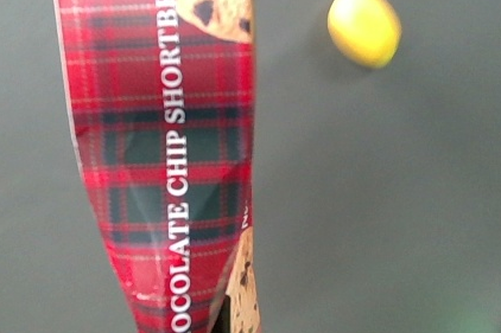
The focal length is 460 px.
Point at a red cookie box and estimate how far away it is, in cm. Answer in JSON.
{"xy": [157, 113], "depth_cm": 7.9}
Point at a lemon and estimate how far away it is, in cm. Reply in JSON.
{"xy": [362, 25], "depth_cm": 45.6}
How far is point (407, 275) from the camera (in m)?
0.570
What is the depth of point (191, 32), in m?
0.077
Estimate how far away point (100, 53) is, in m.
0.077
